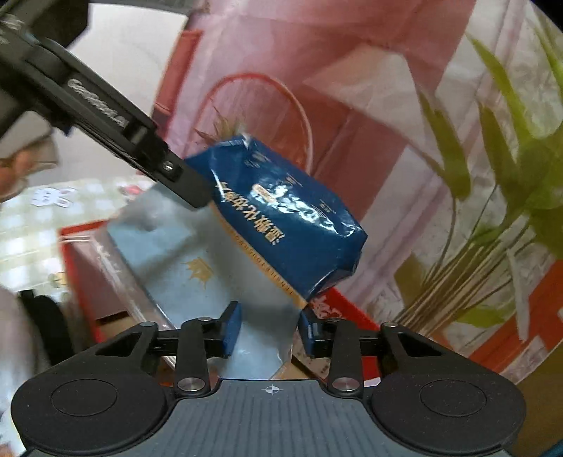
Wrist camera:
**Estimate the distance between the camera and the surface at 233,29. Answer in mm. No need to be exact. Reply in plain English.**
508 mm or so.

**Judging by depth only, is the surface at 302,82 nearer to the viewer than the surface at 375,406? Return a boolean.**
false

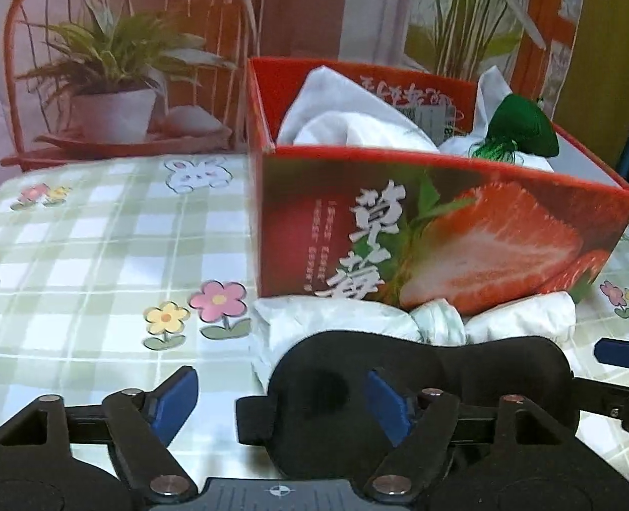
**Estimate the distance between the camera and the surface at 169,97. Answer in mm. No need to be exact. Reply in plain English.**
469 mm or so.

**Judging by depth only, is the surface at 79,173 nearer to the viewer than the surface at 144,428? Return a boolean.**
false

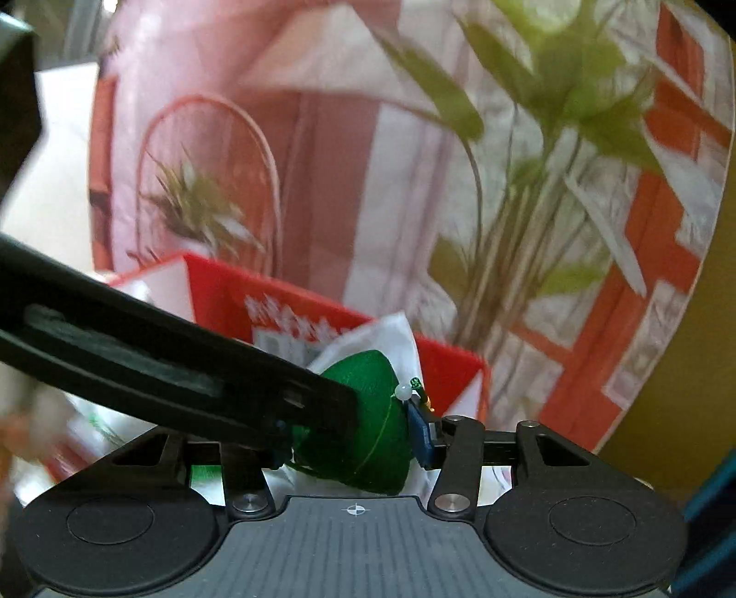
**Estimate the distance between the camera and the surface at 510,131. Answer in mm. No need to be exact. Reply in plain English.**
278 mm or so.

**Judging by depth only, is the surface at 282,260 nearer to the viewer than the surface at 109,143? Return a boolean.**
true

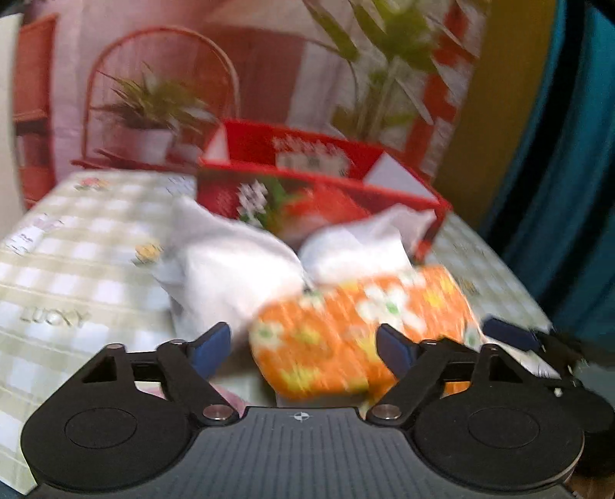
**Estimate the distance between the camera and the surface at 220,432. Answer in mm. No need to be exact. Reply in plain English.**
53 mm or so.

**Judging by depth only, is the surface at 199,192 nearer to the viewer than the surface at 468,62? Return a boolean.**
true

